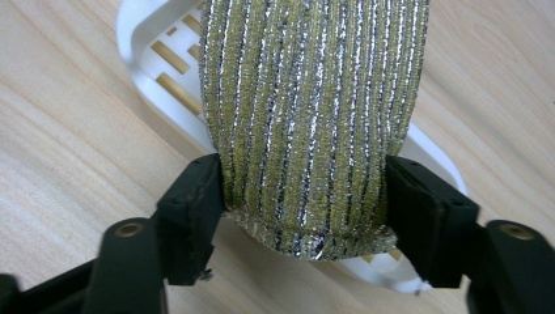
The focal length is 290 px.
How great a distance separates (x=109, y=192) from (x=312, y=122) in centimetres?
8.9

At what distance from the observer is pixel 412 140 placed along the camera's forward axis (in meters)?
0.123

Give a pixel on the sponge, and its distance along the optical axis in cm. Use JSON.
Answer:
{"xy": [314, 118], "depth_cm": 7.5}

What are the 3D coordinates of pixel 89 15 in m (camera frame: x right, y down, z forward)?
(-0.083, -0.063, 0.125)

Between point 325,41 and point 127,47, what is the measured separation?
0.072 meters

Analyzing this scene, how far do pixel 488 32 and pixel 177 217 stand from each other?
21.5 cm

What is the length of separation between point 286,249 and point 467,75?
16.1 cm

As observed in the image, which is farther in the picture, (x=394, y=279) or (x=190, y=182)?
(x=394, y=279)

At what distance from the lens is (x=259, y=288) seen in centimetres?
12.1

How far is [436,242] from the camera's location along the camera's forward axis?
67 mm

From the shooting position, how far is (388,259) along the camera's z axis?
0.119 m

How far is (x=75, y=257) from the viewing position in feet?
0.353

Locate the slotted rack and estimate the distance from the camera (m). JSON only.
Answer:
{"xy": [162, 64], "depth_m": 0.116}

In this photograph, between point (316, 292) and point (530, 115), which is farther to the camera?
point (530, 115)

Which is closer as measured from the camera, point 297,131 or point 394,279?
point 297,131

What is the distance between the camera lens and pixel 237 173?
8.2 cm

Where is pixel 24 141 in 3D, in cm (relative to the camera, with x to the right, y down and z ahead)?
(-9.9, -0.6, 11.1)

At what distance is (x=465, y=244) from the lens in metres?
0.066

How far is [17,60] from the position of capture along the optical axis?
0.116m
